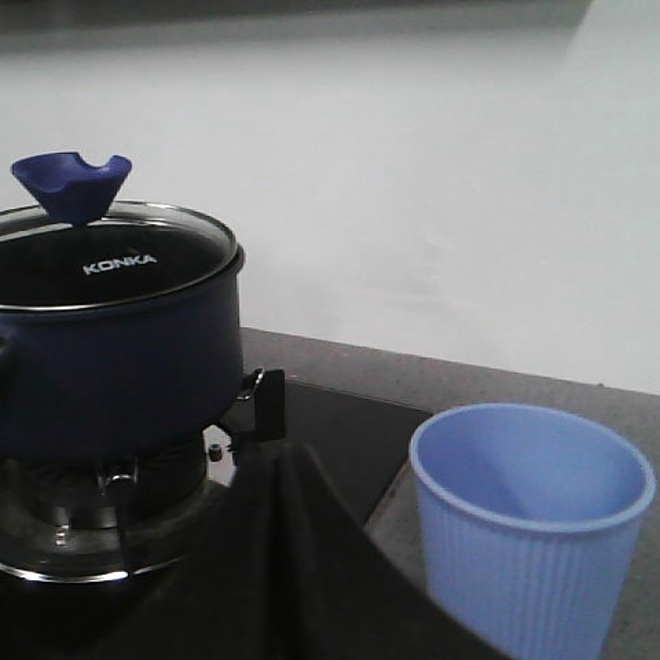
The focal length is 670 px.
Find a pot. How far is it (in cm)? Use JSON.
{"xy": [85, 347], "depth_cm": 30.6}
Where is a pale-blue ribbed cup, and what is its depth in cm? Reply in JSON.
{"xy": [535, 495], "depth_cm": 27.6}
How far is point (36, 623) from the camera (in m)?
0.315
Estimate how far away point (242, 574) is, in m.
0.075
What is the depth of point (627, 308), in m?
0.486
